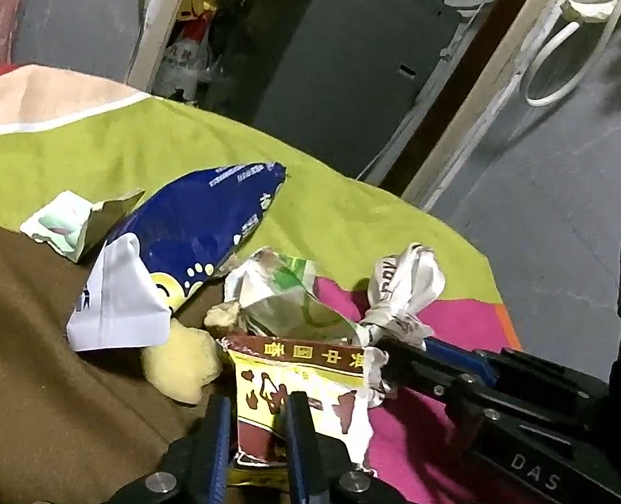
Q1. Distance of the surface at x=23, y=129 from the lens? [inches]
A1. 7.1 inches or so.

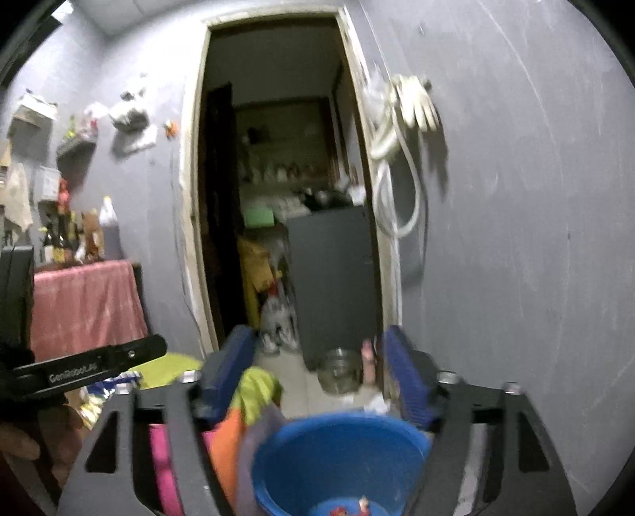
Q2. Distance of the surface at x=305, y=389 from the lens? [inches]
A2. 43.7 inches or so.

